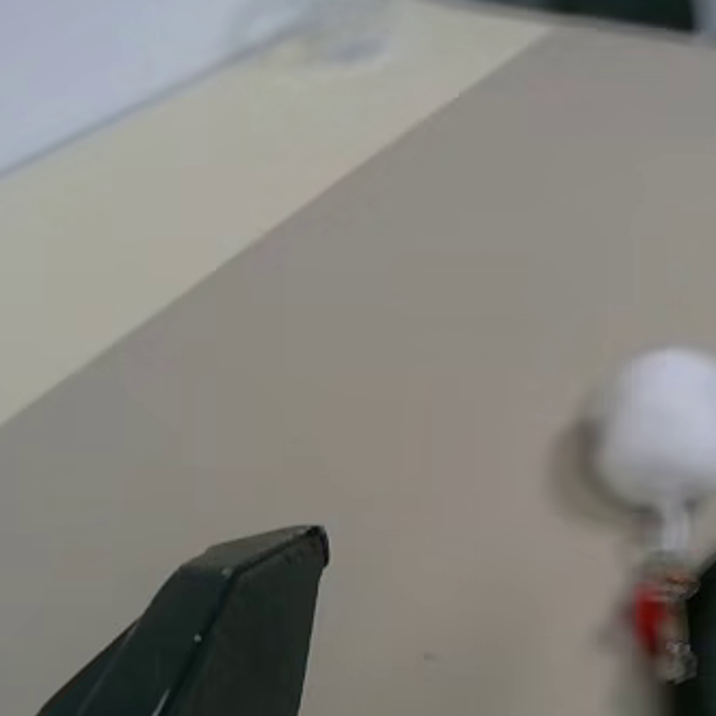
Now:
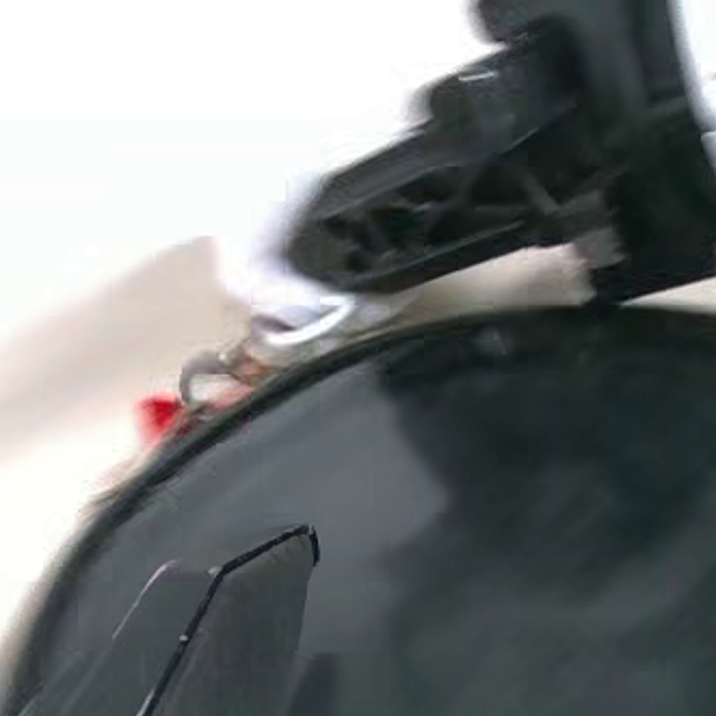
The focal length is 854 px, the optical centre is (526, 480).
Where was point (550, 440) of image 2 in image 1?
out of view
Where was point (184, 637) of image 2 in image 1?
on the gripper
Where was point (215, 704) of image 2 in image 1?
on the gripper
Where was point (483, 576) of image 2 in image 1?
out of view
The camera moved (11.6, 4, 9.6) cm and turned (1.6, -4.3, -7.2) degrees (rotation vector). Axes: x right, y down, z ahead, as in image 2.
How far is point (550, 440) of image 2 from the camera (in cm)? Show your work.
Same point in image 1: out of view, so can't triangulate
Estimated depth ≈ 17.9 cm
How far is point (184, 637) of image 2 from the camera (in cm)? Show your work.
Same point in image 1: it moves with the camera, so can't triangulate
Estimated depth ≈ 6.9 cm
